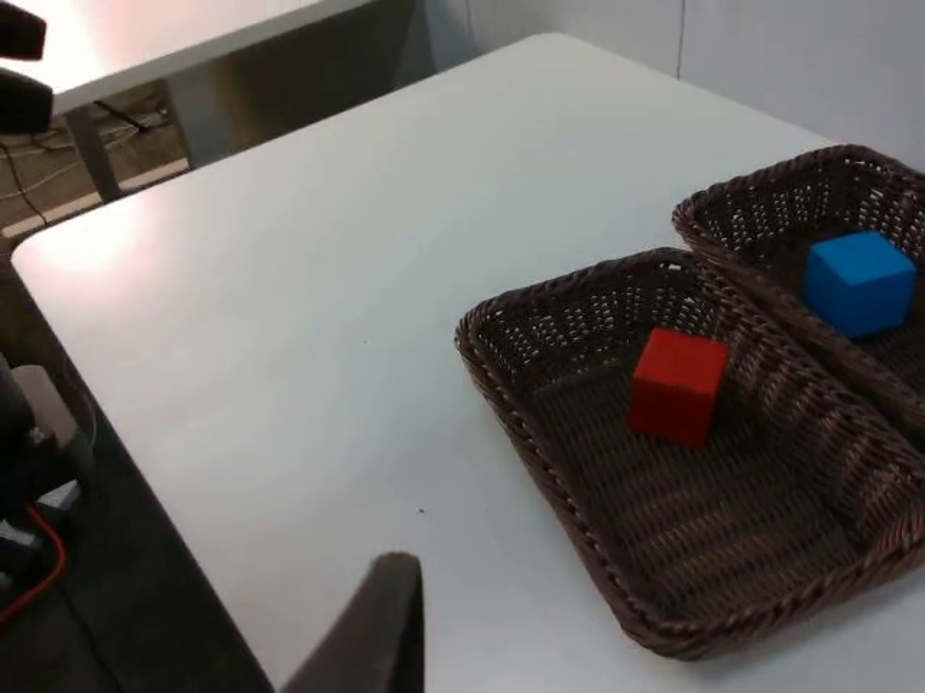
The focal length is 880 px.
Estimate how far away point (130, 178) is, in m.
2.461
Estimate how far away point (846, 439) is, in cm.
51.0
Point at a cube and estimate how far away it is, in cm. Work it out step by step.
Pixel: (859, 282)
Opposite edges: (859, 233), (859, 337)
Size in pixels = 337 - 233 = 104 px
True size: about 7.3 cm
Depth = focal length * true size / size in pixels = 880 * 7.3 / 104 = 61.8 cm
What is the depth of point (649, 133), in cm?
89.2
